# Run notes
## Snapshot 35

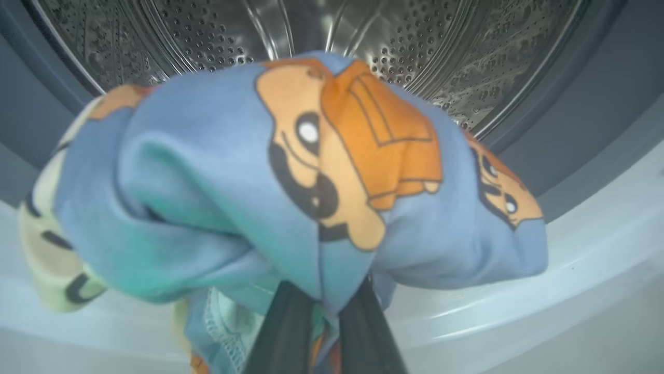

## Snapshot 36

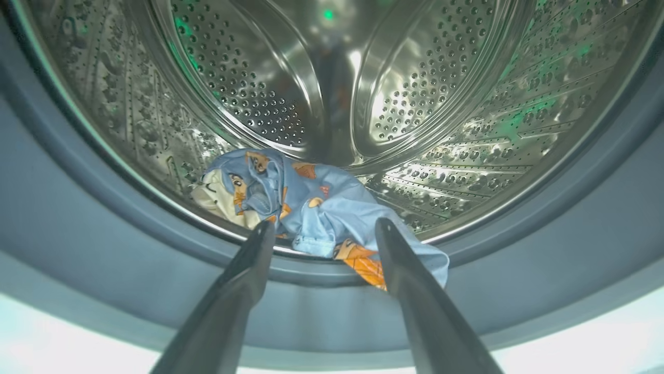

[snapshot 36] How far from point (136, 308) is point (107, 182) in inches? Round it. 3 in
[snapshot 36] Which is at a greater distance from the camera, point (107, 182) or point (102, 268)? point (107, 182)
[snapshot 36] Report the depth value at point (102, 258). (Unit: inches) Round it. 5 in
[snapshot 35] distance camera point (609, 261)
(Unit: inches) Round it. 6 in
